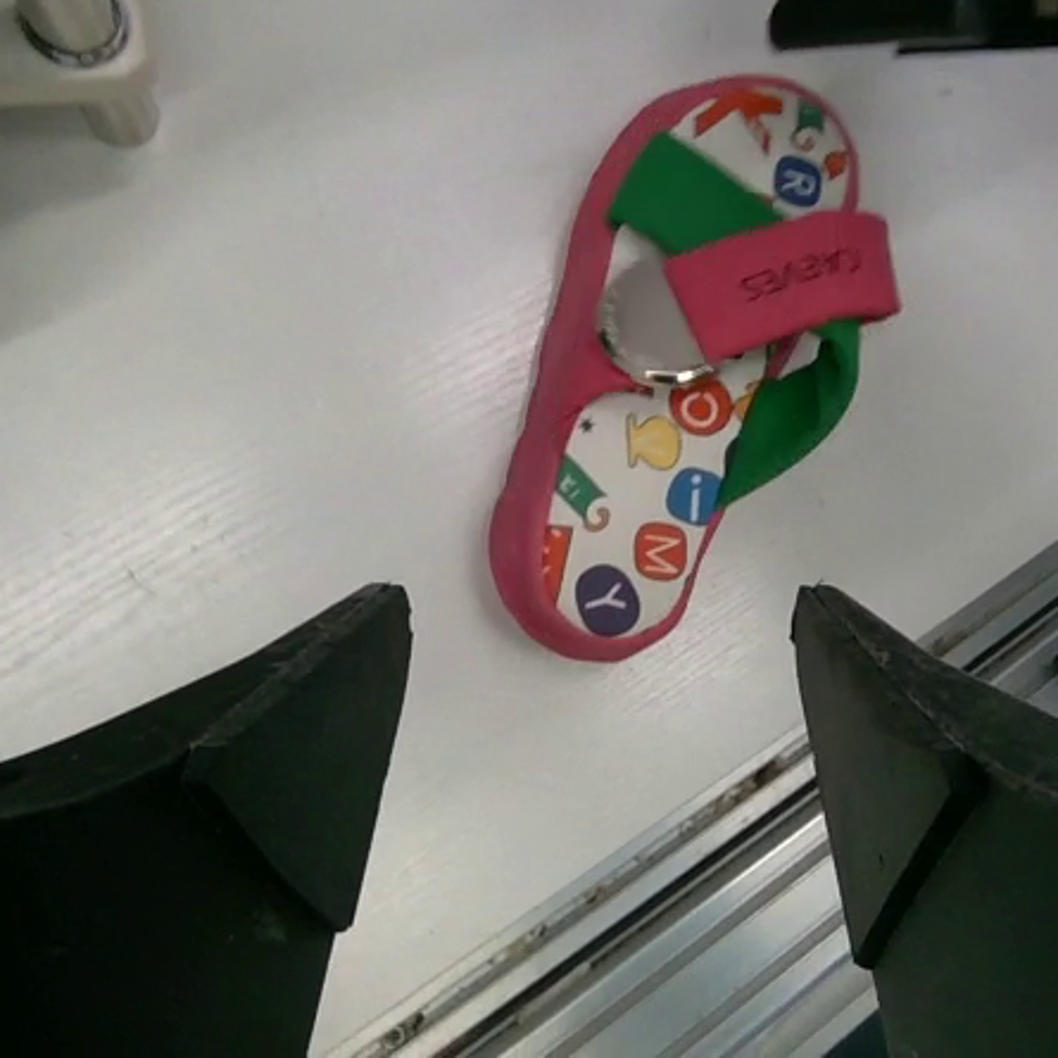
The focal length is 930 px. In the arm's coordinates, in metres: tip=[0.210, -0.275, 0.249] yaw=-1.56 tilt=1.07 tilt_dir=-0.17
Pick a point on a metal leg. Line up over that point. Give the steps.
Metal leg: pixel (72, 17)
Going straight down, the gripper lands at: (446, 627)
Error right in the image ≈ -0.121 m
Error up in the image ≈ 0.172 m
Image right, in the arm's axes = (cos(yaw), sin(yaw)) = (cos(-1.56), sin(-1.56)) = (0.011, -1.000)
Image up, in the arm's axes = (-sin(yaw), cos(yaw)) = (1.000, 0.011)
Move = error right × image right + error up × image up = -0.121 × (0.011, -1.000) + 0.172 × (1.000, 0.011) = (0.171, 0.123) m
Goal = tip + move = (0.210, -0.275) + (0.171, 0.123) = (0.381, -0.152) m
Distance to move = √(0.171² + 0.123²) = 0.211 m
Lined up to begin with (within 0.02 m)? 0.211 ≥ 0.02, so no
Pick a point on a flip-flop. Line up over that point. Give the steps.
Flip-flop: pixel (733, 172)
Going straight down, the gripper lands at: (446, 627)
Error right in the image ≈ 0.106 m
Error up in the image ≈ 0.184 m
Image right, in the arm's axes = (cos(yaw), sin(yaw)) = (cos(-1.56), sin(-1.56)) = (0.011, -1.000)
Image up, in the arm's axes = (-sin(yaw), cos(yaw)) = (1.000, 0.011)
Move = error right × image right + error up × image up = 0.106 × (0.011, -1.000) + 0.184 × (1.000, 0.011) = (0.185, -0.104) m
Goal = tip + move = (0.210, -0.275) + (0.185, -0.104) = (0.395, -0.379) m
Distance to move = √(0.185² + (-0.104)²) = 0.212 m
Lined up to begin with (within 0.02 m)? 0.212 ≥ 0.02, so no
